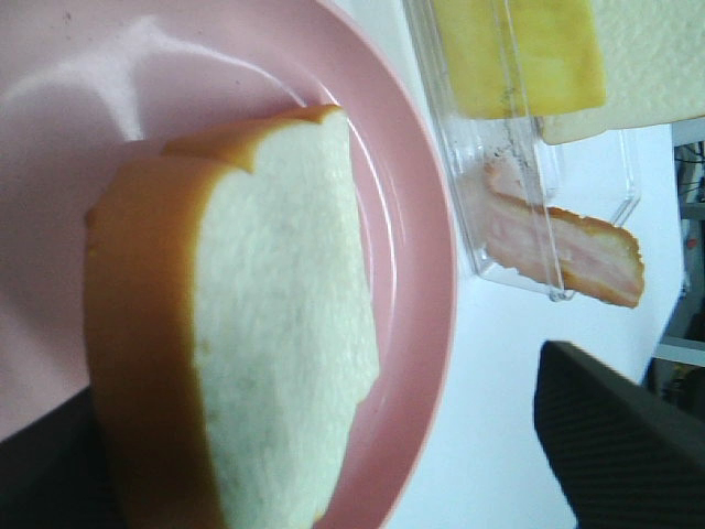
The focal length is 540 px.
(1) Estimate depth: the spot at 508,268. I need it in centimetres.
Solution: about 29 cm
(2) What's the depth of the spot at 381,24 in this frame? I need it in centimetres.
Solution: about 25 cm
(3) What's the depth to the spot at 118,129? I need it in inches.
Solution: about 6 in
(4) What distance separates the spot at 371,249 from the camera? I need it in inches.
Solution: about 9 in
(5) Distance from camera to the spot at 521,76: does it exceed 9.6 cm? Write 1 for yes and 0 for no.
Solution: 1
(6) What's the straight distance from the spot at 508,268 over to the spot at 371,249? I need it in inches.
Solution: about 4 in
